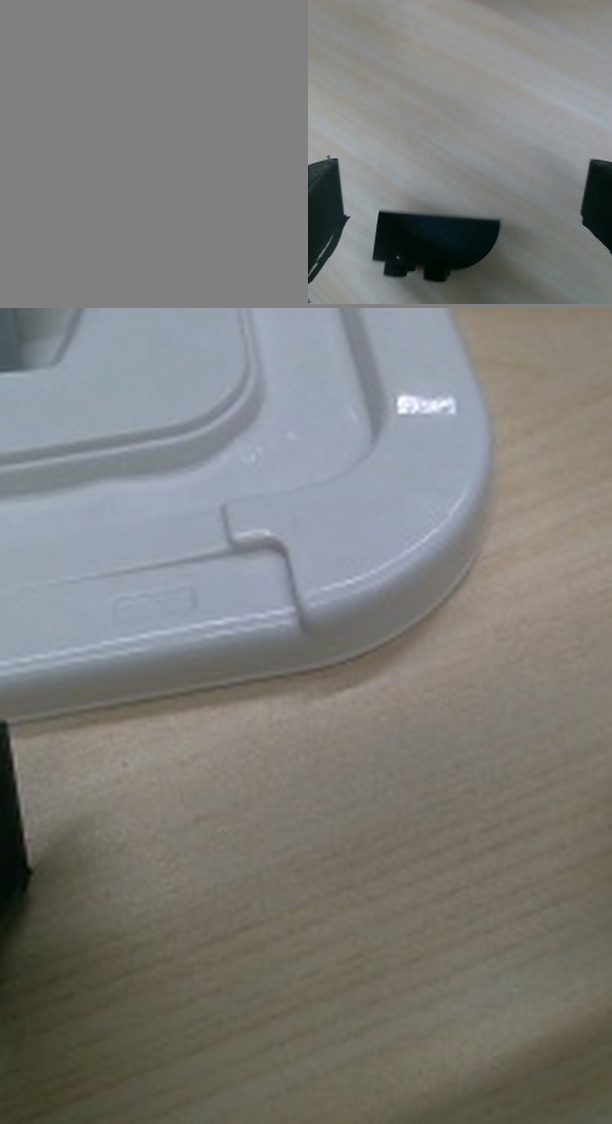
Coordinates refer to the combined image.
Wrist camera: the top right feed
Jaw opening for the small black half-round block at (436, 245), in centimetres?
Best guess: 2.6 centimetres.
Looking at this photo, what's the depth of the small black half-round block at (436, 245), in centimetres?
Around 10.3 centimetres.
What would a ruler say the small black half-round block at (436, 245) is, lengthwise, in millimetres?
Estimated 44 millimetres.
